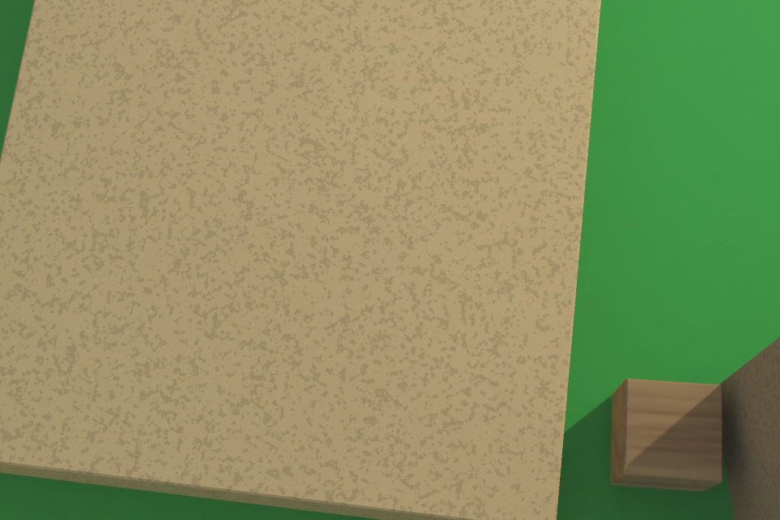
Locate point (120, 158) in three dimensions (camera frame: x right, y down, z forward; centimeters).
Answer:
(-10.3, -3.9, 49.6)

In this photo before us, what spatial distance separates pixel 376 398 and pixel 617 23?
0.201 meters

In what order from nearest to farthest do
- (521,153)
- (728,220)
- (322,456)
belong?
(322,456)
(521,153)
(728,220)

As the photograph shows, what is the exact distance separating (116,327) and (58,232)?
0.044 meters

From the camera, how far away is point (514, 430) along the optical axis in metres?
0.465

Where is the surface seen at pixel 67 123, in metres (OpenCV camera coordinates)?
(-0.124, -0.052, 0.500)

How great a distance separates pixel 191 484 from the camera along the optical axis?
46.2 cm

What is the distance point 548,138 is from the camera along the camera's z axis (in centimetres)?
49.5

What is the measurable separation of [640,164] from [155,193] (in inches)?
7.81

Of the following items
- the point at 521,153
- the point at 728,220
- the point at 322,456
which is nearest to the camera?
the point at 322,456

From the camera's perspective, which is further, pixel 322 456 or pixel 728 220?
pixel 728 220

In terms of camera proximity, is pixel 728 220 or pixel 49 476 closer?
pixel 49 476

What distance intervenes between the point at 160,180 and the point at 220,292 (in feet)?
0.165

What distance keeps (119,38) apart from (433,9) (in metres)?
0.124

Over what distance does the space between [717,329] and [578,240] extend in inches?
3.06

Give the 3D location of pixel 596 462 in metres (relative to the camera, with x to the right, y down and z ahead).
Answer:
(0.080, 0.079, 0.505)

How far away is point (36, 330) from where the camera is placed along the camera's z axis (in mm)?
478

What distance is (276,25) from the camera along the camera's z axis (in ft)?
1.673

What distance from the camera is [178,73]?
505mm

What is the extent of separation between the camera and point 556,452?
0.463 m

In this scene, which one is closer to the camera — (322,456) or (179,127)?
(322,456)

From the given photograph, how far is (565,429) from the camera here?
50.8cm

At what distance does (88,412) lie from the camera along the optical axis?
18.48 inches
